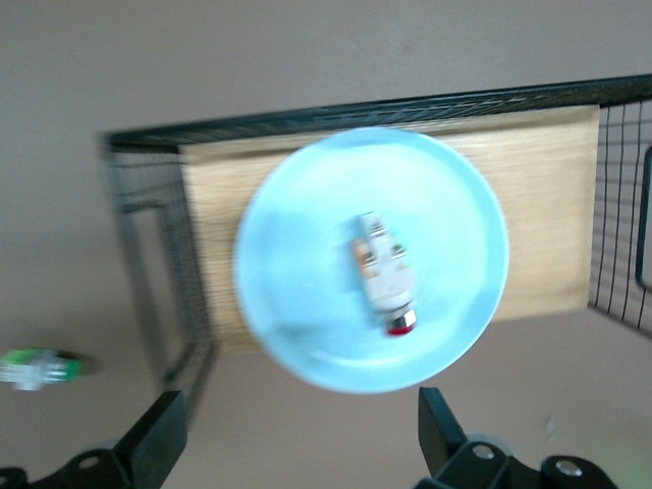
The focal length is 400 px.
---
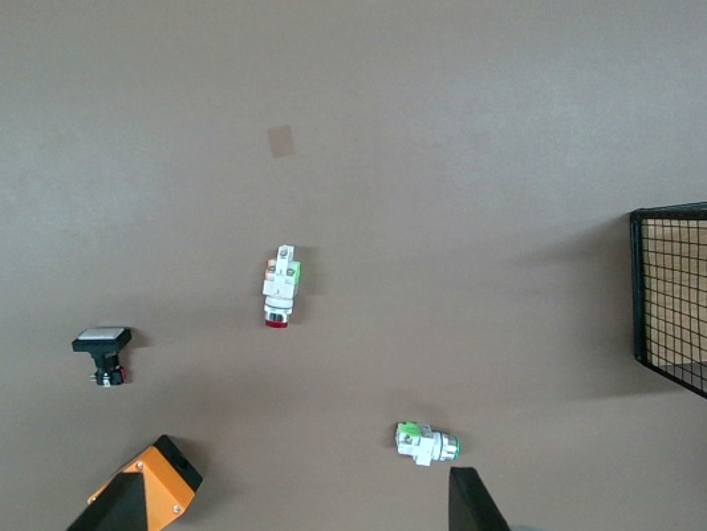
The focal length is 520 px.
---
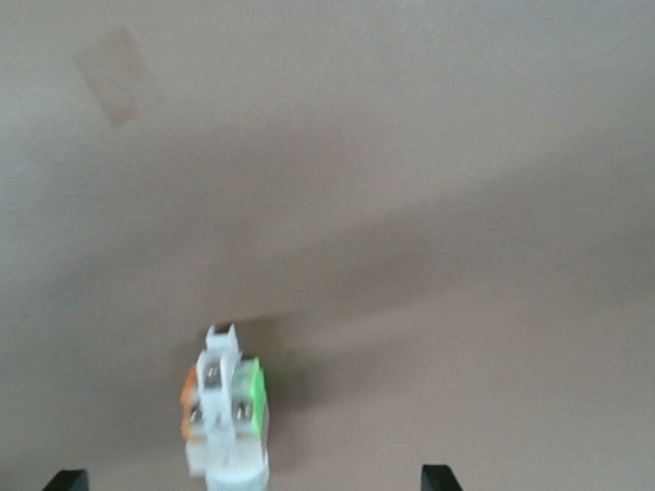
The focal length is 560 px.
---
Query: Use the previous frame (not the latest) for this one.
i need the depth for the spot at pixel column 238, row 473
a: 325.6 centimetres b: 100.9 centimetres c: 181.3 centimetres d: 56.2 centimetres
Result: d: 56.2 centimetres
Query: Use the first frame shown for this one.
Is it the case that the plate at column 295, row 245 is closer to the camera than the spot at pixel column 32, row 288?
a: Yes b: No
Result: a: Yes
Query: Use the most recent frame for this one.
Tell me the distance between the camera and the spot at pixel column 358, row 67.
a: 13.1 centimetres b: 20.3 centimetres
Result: b: 20.3 centimetres
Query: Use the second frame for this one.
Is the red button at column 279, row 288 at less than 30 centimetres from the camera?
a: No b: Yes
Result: a: No
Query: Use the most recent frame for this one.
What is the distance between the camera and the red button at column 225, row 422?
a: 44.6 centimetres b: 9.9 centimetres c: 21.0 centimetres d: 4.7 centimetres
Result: c: 21.0 centimetres
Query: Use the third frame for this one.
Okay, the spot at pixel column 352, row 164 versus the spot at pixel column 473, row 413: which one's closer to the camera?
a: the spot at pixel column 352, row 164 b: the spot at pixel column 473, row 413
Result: a: the spot at pixel column 352, row 164
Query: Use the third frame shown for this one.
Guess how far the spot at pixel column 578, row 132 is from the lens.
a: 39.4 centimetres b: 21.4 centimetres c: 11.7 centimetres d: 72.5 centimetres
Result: b: 21.4 centimetres
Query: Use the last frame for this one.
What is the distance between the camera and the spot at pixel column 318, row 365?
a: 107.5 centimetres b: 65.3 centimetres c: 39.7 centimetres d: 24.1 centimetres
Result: d: 24.1 centimetres
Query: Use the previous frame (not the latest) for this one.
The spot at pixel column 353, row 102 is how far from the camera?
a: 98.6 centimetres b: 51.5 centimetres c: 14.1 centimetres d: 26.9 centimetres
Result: b: 51.5 centimetres
